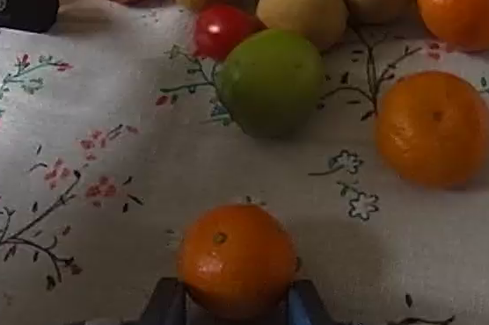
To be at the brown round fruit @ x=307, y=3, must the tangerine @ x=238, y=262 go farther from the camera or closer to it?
Farther
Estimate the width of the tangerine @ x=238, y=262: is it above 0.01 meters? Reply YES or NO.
YES
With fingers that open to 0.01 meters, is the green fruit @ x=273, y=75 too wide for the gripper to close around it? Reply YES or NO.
YES
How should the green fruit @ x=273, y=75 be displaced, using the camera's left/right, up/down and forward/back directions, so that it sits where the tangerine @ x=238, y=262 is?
Left: 0.011 meters / down: 0.045 meters / back: 0.051 meters
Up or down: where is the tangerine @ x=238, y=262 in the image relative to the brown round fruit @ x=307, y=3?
Down
